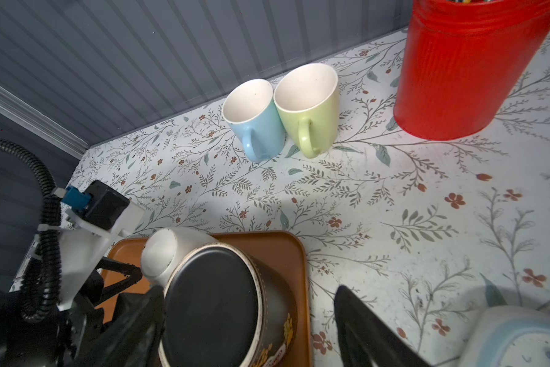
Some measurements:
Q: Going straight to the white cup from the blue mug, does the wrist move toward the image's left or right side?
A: Left.
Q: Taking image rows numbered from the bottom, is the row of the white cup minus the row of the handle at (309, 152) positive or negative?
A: Negative.
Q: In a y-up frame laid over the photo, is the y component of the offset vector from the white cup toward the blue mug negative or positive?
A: Positive.
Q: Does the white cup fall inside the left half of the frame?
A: Yes.
